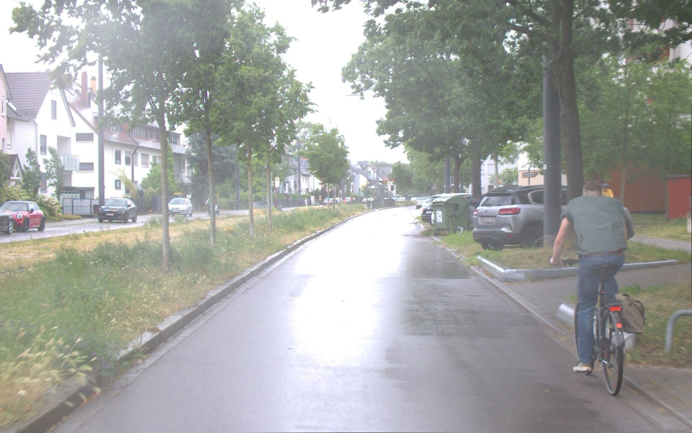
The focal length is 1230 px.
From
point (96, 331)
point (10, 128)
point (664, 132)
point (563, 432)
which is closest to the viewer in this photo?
point (563, 432)

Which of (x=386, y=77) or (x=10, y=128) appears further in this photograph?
(x=10, y=128)

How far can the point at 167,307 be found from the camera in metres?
14.3

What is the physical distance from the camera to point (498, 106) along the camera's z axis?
39328 mm

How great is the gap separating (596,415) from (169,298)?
695cm

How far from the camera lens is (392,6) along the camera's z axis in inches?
1028

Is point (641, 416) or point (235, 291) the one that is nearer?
point (641, 416)

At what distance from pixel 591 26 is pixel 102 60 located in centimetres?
945

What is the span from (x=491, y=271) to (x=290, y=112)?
11.0 metres

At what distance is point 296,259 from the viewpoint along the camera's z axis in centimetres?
2707

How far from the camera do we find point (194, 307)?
15.0 meters

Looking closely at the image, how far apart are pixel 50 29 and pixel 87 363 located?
11.1m

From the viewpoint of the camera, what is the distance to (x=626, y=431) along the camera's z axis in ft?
27.9

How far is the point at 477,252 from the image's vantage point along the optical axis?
3086cm

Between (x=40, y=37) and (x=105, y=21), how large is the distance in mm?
1671

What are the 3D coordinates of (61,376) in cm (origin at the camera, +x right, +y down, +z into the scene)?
(-192, 111, 837)

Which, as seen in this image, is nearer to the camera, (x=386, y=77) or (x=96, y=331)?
(x=96, y=331)

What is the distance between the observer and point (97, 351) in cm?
982

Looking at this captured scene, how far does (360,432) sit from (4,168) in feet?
203

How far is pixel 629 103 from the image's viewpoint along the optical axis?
49766mm

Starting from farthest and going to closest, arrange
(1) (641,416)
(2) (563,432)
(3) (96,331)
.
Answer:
(3) (96,331)
(1) (641,416)
(2) (563,432)

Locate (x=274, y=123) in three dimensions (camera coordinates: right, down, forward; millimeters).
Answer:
(-1864, -2372, 33287)

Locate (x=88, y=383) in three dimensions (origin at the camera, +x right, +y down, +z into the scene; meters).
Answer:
(-1.84, 1.22, 8.91)
